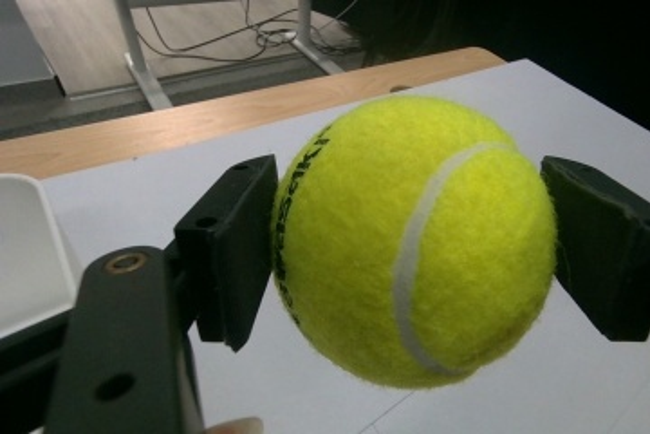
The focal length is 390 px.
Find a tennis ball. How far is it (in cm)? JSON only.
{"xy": [412, 225], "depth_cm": 6.0}
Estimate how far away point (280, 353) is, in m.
0.252
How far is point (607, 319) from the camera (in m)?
0.081
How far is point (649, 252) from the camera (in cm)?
7.4
